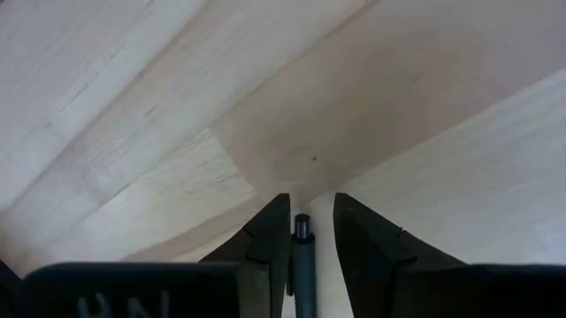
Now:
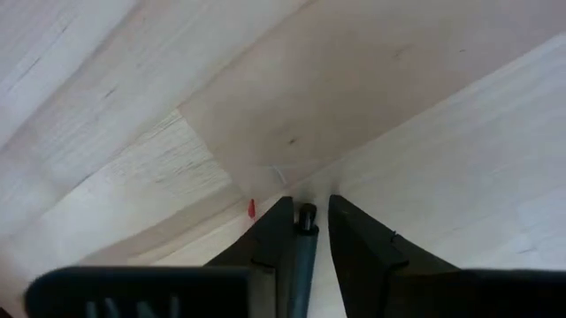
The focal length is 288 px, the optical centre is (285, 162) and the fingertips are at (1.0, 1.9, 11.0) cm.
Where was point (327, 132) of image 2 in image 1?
[344, 153]
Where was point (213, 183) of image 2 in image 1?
[239, 195]
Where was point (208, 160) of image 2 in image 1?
[234, 174]
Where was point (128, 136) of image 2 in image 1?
[164, 151]
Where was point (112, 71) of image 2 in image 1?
[153, 94]
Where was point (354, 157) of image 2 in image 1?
[370, 176]
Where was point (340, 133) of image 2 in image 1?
[355, 155]
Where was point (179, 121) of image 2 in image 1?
[210, 138]
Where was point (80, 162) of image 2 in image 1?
[120, 174]
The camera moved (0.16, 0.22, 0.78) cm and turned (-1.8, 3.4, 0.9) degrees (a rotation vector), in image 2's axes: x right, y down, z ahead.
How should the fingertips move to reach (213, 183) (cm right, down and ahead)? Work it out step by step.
Same point in image 1: (239, 195)
Lens distortion: small
Without the rotation = (239, 195) rotated by (1.8, -3.4, -0.9) degrees = (222, 187)
Shift in x = 222 − 213 = 9 px, too small to triangulate
Depth ≈ 10.6 cm
Right of the camera = (x − centre x) × depth / focal length = (213 − 285) × 10.6 / 288 = -2.6 cm
Down from the camera = (y − centre y) × depth / focal length = (183 − 162) × 10.6 / 288 = 0.8 cm
Offset = (right, down, depth) − fingertips = (-2.6, 0.8, 10.6) − (1.0, 1.9, 11.0) = (-3.6, -1.1, -0.4) cm
Is that point where the fingertips would close? maybe
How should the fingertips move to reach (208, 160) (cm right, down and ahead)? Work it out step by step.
Same point in image 1: (234, 174)
Lens distortion: small
Without the rotation = (234, 174) rotated by (1.8, -3.4, -0.9) degrees = (216, 166)
Shift in x = 216 − 208 = 8 px, too small to triangulate
Depth ≈ 10.3 cm
Right of the camera = (x − centre x) × depth / focal length = (208 − 285) × 10.3 / 288 = -2.8 cm
Down from the camera = (y − centre y) × depth / focal length = (160 − 162) × 10.3 / 288 = -0.1 cm
Offset = (right, down, depth) − fingertips = (-2.8, -0.1, 10.3) − (1.0, 1.9, 11.0) = (-3.8, -2.0, -0.7) cm
Is that point where the fingertips would close? no
